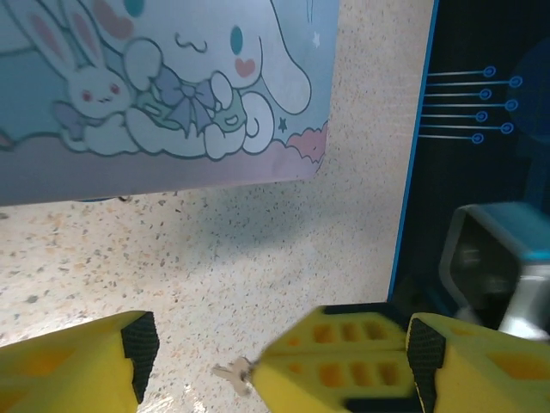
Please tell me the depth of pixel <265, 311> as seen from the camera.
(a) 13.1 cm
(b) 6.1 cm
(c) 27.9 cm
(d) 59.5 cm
(c)

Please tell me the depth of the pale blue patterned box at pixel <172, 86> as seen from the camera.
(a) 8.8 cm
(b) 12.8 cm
(a)

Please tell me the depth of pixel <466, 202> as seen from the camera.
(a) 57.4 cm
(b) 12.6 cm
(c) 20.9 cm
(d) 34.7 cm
(a)

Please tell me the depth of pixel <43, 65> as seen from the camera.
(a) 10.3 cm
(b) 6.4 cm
(b)

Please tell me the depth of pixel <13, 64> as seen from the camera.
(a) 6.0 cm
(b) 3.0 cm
(a)

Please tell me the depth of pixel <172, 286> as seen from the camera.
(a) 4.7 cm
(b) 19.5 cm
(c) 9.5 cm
(b)

